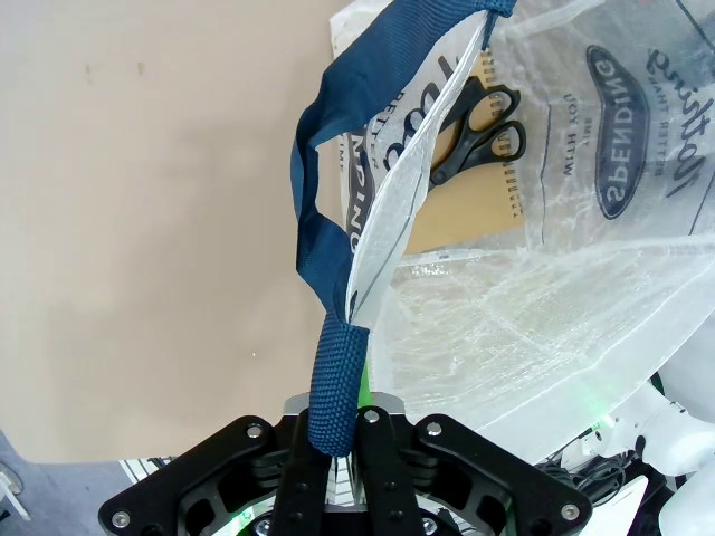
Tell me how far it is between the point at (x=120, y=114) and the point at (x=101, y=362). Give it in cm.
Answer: 25.3
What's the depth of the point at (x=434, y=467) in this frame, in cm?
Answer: 10.1
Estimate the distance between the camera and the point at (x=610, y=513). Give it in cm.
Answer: 76.4
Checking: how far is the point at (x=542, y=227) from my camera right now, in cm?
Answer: 35.8
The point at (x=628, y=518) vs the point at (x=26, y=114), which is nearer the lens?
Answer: point at (x=26, y=114)
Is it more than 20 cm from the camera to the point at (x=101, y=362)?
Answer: yes
